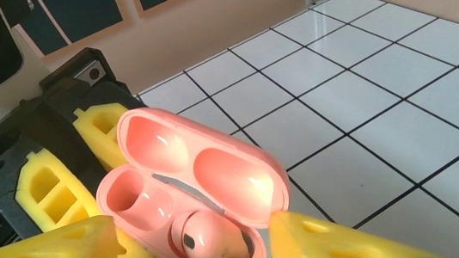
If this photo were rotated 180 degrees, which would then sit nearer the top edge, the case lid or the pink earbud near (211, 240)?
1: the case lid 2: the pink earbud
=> 2
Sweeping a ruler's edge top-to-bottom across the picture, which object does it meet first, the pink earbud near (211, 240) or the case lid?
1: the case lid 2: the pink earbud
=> 1
